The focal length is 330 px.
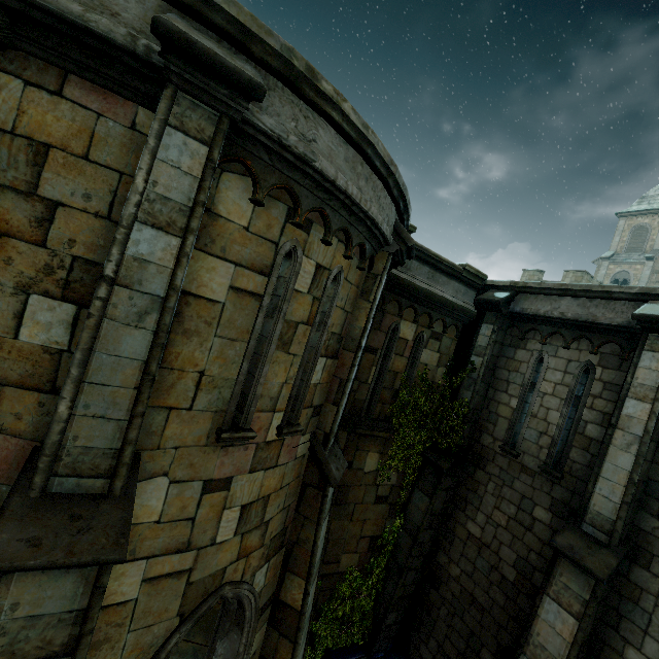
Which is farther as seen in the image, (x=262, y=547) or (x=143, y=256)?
(x=262, y=547)

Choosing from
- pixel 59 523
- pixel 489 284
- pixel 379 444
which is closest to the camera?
pixel 59 523

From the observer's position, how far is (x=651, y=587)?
5.57m

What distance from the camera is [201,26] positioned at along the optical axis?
297 centimetres

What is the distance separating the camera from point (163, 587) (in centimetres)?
392

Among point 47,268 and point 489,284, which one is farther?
point 489,284

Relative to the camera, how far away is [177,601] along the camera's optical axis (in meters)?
4.05

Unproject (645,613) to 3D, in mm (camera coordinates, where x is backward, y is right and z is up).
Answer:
(-5539, 5305, -4769)

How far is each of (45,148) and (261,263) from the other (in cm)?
213

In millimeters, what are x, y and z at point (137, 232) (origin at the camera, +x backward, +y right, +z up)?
(-2953, -1721, 872)

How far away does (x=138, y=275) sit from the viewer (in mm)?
3010

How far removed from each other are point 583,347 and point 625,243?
45203mm

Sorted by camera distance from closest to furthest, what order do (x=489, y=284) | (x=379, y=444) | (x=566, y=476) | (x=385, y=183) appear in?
(x=385, y=183) < (x=566, y=476) < (x=379, y=444) < (x=489, y=284)

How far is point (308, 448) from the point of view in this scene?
5.96 m

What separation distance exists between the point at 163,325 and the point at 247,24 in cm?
288

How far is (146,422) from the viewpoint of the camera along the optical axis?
3.54m

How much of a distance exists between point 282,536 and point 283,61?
678 cm

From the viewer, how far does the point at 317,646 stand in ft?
26.0

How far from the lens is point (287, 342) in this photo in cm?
451

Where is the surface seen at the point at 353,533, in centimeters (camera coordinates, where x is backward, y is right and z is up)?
(-841, 62, -522)

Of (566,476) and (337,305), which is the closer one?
(337,305)

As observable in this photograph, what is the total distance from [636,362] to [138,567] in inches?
335

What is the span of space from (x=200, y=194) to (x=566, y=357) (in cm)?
823
